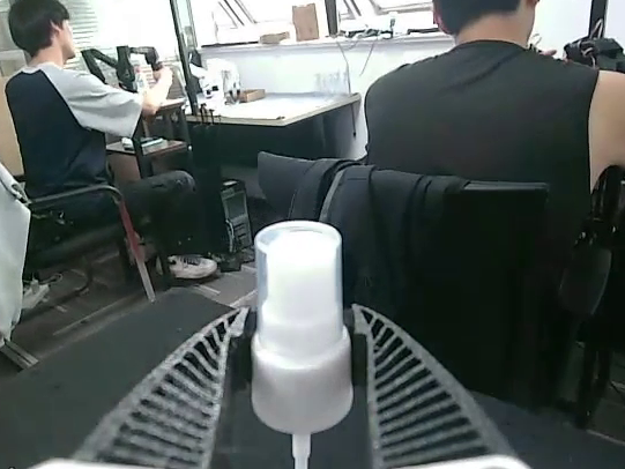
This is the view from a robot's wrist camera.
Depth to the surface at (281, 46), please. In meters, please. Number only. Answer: 2.37
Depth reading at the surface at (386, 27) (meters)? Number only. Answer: 2.10
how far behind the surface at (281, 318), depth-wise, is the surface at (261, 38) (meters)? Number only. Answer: 2.32
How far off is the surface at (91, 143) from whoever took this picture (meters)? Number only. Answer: 1.79
